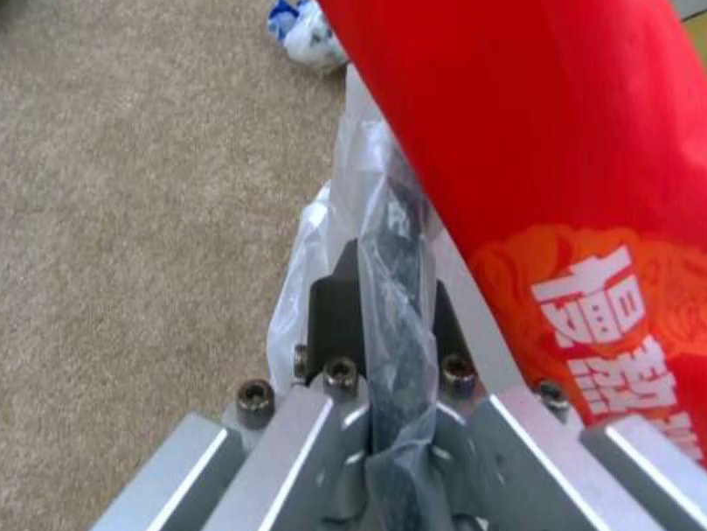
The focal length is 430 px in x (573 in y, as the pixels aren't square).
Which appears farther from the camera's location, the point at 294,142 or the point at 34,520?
the point at 294,142

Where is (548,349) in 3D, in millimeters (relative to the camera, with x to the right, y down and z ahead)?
(54, 18, 122)

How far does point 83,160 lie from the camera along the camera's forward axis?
348 millimetres

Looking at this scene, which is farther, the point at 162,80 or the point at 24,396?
the point at 162,80

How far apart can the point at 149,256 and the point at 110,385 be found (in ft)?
0.264

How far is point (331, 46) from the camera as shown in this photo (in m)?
0.379

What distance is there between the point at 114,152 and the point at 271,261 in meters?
0.155

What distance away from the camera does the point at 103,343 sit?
12.17 inches

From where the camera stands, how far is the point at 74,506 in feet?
0.906

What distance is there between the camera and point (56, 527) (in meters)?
0.270

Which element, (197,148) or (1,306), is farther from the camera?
(197,148)

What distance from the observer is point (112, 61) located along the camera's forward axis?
0.382 meters

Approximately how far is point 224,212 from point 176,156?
5.9 cm

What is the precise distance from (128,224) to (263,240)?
0.111 meters

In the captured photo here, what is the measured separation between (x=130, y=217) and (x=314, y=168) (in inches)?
6.30

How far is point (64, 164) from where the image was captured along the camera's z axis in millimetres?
344

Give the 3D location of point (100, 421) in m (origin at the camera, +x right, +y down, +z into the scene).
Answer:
(-0.182, 0.084, 0.294)

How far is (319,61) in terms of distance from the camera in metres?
0.387

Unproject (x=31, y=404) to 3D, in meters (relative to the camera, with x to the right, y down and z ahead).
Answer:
(-0.230, 0.074, 0.288)

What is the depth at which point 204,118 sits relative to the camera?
1.257 ft

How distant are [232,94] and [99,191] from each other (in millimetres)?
134
